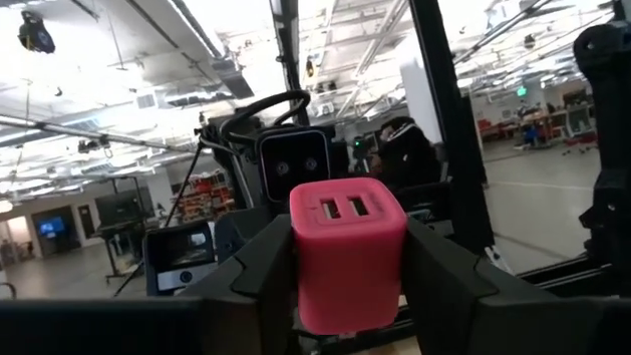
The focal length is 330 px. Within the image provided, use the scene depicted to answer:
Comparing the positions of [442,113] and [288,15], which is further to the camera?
[288,15]

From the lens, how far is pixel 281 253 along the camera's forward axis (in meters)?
0.082

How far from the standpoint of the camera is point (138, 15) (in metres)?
3.428

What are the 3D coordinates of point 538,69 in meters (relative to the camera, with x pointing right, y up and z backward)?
(3.352, 1.623, -4.856)

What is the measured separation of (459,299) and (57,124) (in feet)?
18.026

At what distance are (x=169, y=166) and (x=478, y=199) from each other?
5183 millimetres

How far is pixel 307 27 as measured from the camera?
163.95 inches

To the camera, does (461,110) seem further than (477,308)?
Yes

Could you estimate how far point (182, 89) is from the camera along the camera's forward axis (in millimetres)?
4851

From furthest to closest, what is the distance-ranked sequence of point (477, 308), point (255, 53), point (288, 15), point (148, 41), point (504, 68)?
point (504, 68) → point (255, 53) → point (148, 41) → point (288, 15) → point (477, 308)

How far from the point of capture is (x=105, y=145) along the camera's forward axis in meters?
4.855

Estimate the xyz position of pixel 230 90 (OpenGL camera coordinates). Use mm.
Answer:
(-1300, 1321, -4965)

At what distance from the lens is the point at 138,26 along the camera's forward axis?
3578mm

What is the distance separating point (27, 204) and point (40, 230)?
0.434 meters

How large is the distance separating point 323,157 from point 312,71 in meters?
5.101

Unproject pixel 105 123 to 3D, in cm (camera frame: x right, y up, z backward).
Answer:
(-304.6, 77.9, -469.6)

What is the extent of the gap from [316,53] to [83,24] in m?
2.837

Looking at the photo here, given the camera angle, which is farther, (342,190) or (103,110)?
(103,110)

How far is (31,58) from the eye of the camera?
342.9cm

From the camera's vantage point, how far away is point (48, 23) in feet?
10.339

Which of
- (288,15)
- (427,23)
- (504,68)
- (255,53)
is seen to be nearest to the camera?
(427,23)

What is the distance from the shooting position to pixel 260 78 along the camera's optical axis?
16.309 feet

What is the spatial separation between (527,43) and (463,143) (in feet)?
17.945
